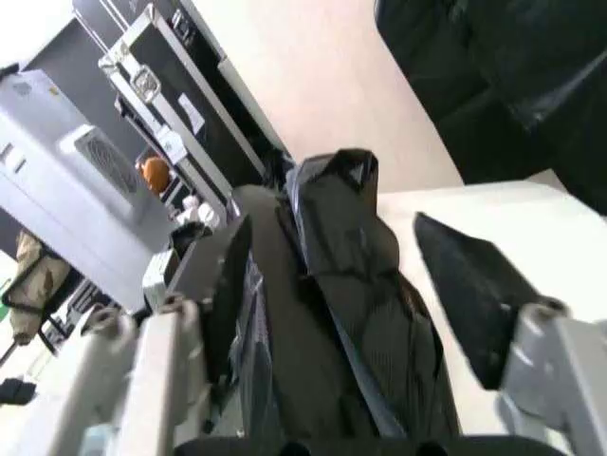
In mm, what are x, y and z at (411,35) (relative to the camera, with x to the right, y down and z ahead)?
(126, -160, 338)

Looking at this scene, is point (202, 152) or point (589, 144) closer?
point (589, 144)

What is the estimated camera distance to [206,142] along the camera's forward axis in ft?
3.847

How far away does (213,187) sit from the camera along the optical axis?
120.6cm

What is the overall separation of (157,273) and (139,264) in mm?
1357

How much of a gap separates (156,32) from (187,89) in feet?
0.543

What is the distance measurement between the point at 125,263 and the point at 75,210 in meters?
0.273

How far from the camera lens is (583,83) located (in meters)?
0.275

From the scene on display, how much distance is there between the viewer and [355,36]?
1.553ft

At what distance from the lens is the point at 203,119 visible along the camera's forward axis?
3.801ft

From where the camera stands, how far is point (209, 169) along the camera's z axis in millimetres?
1187

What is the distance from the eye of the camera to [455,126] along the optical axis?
1.285 feet

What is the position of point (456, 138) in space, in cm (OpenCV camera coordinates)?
(21.0, -8.9, 40.1)

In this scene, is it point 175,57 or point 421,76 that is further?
point 175,57

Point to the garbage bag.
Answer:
(342, 275)

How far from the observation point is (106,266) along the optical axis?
1463 millimetres

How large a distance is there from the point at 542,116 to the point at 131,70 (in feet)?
3.713
